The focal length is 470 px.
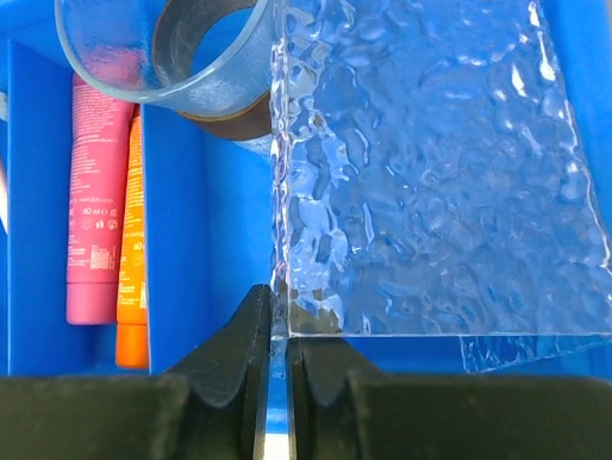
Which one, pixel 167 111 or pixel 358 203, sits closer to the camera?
pixel 358 203

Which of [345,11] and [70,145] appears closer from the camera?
[345,11]

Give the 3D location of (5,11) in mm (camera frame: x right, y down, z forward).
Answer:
(-143, -104, 216)

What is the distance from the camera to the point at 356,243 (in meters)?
0.106

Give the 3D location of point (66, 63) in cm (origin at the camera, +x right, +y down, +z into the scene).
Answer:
(-14.0, -9.7, 26.8)

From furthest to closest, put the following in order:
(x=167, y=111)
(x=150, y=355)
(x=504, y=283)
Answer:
(x=167, y=111) → (x=150, y=355) → (x=504, y=283)

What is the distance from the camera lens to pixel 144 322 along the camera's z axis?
235mm

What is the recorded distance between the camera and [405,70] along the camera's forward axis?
125 millimetres

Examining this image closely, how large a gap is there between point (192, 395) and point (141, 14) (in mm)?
199

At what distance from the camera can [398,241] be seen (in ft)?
0.352

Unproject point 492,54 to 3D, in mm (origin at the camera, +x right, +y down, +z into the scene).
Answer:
(51, -48, 130)

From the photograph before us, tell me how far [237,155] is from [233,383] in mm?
200

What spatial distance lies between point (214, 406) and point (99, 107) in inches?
10.49

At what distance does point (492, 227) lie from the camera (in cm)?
11.1

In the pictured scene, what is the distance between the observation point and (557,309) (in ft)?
0.345

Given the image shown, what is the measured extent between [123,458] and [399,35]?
5.01 inches

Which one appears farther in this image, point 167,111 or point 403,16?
point 167,111

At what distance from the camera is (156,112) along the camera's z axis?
0.219m

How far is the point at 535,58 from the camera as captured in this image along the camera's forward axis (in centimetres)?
13.1

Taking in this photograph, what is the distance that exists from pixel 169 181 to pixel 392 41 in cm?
13.5

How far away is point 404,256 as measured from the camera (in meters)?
0.106

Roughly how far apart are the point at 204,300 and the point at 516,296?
17.7 cm

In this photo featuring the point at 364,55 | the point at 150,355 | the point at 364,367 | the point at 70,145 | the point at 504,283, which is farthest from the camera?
the point at 70,145
